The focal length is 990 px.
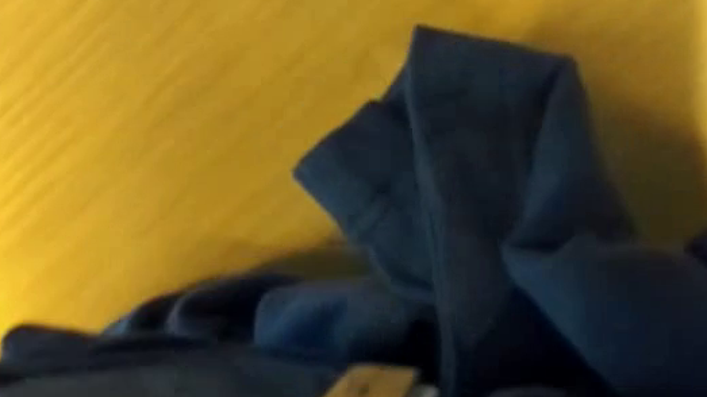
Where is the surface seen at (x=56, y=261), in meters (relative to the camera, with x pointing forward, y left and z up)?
(0.256, 0.071, -0.016)

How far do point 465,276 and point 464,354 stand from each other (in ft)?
0.043

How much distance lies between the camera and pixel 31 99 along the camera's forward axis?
9.43 inches

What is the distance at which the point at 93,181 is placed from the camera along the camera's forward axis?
24.6 centimetres

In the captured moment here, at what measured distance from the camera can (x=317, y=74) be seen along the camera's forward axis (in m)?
0.227

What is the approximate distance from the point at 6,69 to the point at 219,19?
0.163 ft

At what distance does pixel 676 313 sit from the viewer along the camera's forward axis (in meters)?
0.135

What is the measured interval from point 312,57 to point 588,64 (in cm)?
6.1

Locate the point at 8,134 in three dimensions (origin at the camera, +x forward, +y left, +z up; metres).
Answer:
(0.244, 0.077, 0.014)

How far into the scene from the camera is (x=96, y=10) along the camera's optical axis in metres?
0.229

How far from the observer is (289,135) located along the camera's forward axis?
234 mm

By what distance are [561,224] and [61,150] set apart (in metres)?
0.133

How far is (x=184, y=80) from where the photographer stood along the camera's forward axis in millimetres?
232

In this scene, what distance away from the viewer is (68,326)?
0.863 ft

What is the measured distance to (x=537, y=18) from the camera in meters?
0.215

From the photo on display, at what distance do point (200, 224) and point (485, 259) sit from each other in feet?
0.341

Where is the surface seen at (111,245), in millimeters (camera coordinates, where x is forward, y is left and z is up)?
(252, 57, -12)
